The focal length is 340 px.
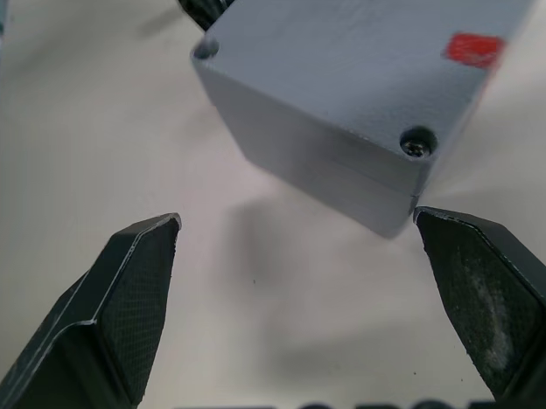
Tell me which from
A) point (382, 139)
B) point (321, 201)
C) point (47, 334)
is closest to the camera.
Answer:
point (47, 334)

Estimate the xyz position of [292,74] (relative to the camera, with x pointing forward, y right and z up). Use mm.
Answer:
(94, 5, 36)

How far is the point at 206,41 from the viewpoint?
0.106m

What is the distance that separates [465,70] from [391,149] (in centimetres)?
2.8

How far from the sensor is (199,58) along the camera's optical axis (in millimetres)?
103

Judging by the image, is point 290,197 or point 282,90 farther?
point 290,197

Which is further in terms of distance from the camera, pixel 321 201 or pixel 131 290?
pixel 321 201

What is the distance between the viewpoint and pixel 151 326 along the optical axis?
0.076 m

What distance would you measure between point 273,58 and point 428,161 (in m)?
0.051

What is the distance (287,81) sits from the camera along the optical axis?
94mm

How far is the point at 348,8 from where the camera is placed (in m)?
0.099

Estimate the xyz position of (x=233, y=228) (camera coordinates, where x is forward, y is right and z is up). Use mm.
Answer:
(149, -17, -10)

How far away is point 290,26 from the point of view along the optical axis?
0.101m

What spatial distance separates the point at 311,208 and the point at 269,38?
0.230 feet

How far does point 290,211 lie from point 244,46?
70 mm

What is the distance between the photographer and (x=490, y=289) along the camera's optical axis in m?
0.070

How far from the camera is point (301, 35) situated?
9.9 cm

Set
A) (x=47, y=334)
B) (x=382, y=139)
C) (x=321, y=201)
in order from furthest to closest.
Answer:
(x=321, y=201) > (x=382, y=139) > (x=47, y=334)

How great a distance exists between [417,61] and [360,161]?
0.029 m

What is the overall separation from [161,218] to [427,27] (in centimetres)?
8.7

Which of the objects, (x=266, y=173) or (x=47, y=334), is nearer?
(x=47, y=334)

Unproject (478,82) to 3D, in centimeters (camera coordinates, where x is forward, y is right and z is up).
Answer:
(8.3, 5.0, 3.0)

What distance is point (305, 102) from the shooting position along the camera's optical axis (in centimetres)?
9.0
